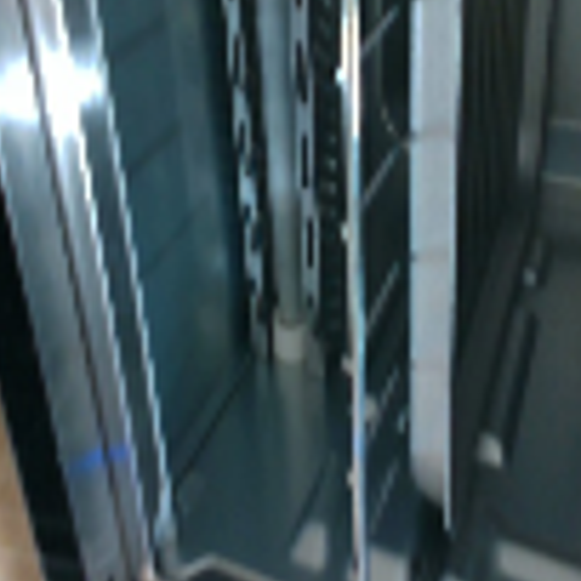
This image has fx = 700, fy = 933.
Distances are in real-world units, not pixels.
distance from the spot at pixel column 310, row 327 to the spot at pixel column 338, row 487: 54 millimetres.
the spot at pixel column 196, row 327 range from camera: 255 millimetres.
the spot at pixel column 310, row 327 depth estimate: 278 millimetres.
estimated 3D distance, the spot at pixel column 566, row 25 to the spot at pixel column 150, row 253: 232 millimetres.
